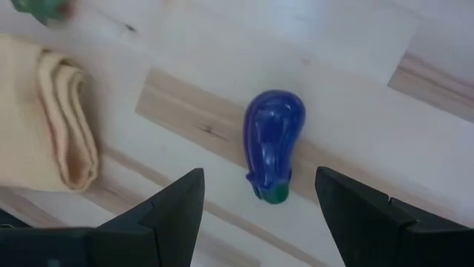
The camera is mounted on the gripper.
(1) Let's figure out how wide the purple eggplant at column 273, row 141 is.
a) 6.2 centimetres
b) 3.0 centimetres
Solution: b
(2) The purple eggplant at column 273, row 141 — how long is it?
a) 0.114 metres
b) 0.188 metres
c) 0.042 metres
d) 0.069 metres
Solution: d
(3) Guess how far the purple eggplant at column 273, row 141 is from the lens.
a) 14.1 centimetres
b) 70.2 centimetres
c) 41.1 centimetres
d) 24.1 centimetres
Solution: a
